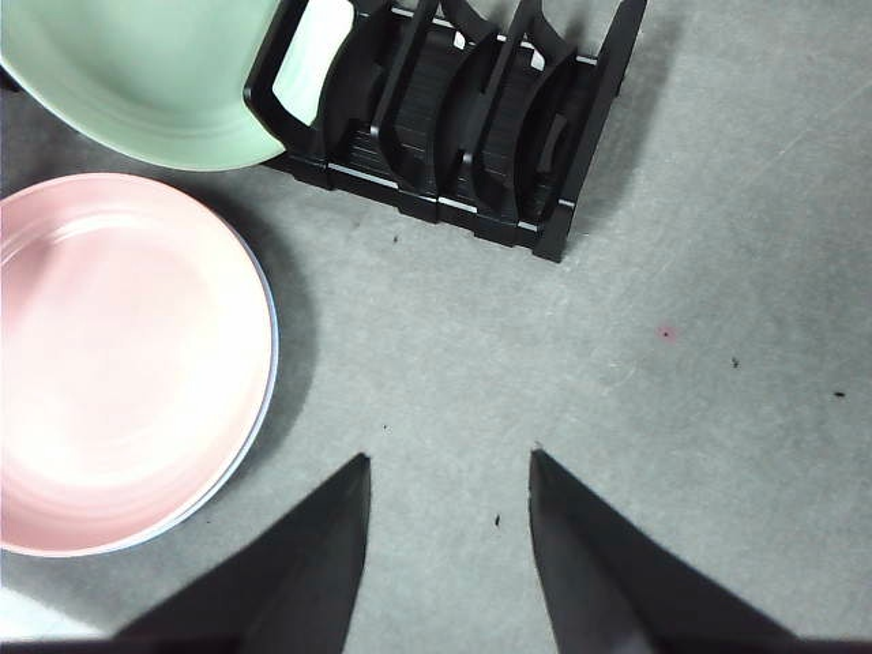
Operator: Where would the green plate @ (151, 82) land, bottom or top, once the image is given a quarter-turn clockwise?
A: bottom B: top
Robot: B
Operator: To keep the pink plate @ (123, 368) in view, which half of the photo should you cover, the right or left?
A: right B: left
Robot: A
